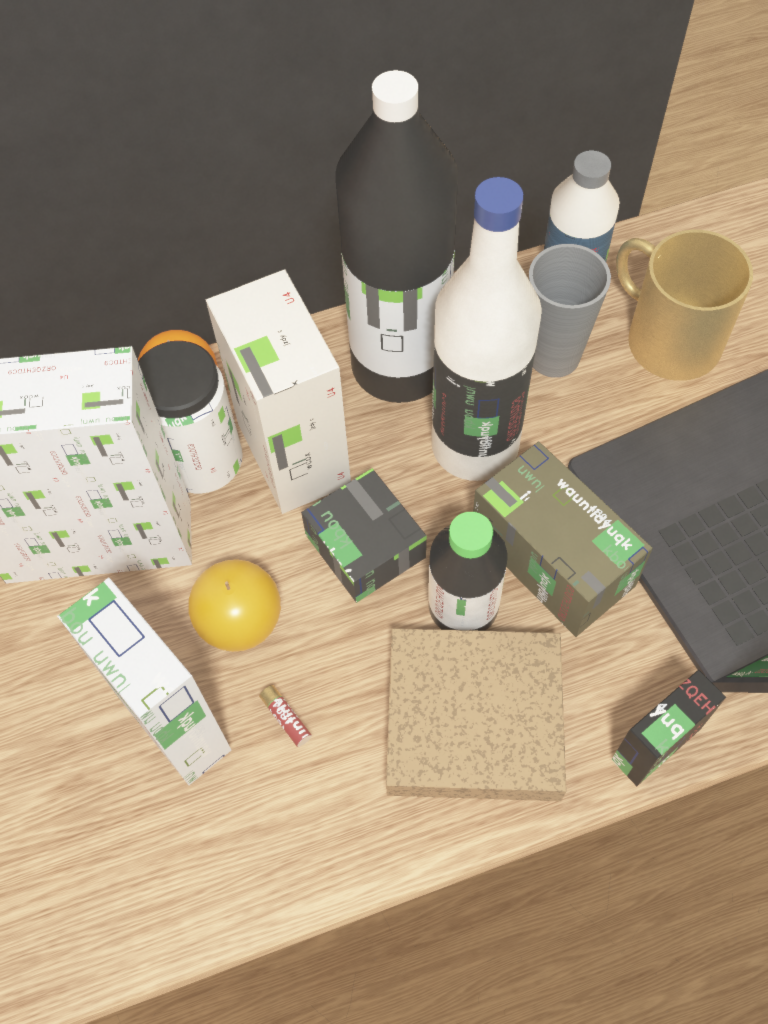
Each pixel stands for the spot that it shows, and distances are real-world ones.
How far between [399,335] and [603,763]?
1.209 ft

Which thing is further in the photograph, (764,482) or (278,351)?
(764,482)

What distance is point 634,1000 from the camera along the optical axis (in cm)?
154.7

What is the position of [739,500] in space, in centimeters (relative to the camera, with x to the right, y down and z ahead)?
(29.3, -0.9, 92.3)

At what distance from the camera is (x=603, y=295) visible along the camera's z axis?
89.8 centimetres

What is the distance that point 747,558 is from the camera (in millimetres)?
898

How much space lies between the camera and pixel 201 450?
2.908 feet

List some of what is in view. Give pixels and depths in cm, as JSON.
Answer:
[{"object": "box", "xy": [476, 715], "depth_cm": 82.4}, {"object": "bottle", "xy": [466, 574], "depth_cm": 79.7}]

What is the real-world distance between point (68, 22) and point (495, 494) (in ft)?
1.923

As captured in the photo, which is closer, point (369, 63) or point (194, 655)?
point (194, 655)

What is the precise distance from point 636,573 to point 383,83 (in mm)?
404

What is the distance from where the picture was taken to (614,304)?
1.033 meters

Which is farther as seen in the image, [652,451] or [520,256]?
[520,256]

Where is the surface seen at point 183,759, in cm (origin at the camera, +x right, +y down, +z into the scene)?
(-14.1, 17.4, 79.0)

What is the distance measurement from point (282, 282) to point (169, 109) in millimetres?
407

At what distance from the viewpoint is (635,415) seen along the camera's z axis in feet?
3.206

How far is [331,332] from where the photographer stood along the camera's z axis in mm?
1025

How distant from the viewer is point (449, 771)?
80.6 cm
